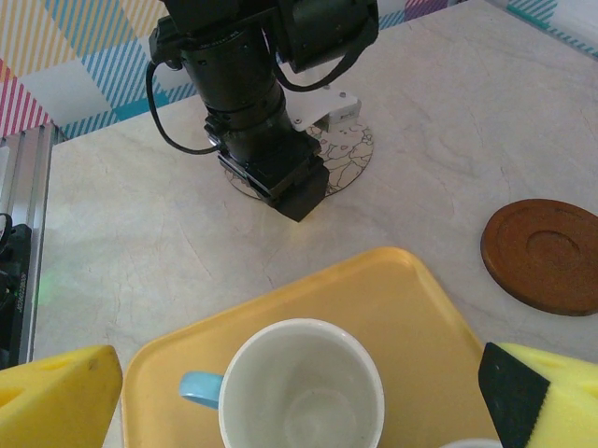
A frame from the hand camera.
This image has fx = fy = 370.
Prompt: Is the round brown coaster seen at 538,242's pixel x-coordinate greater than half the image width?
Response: yes

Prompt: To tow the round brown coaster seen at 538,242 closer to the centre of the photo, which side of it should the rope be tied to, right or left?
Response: left

